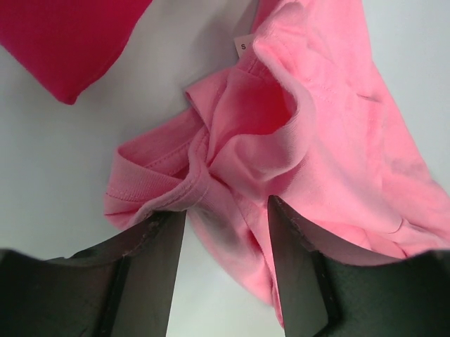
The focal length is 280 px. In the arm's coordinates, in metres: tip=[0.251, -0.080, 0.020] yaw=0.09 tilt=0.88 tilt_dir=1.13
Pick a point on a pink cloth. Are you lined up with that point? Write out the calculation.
Pink cloth: pixel (300, 124)
Where the gripper would land if lowered vertically: (223, 202)
Error right in the image ≈ 0.012 m
Error up in the image ≈ 0.041 m
Image right, in the arm's axes = (cos(yaw), sin(yaw)) = (cos(0.09), sin(0.09)) = (0.996, 0.090)
Image up, in the arm's axes = (-sin(yaw), cos(yaw)) = (-0.090, 0.996)
Move = error right * image right + error up * image up = 0.012 * (0.996, 0.090) + 0.041 * (-0.090, 0.996) = (0.008, 0.042) m
Target = tip + move = (0.251, -0.080) + (0.008, 0.042) = (0.259, -0.038) m
Distance to move = sqrt(0.008^2 + 0.042^2) = 0.043 m
Lined up (within 0.02 m)? 0.043 >= 0.02, so no
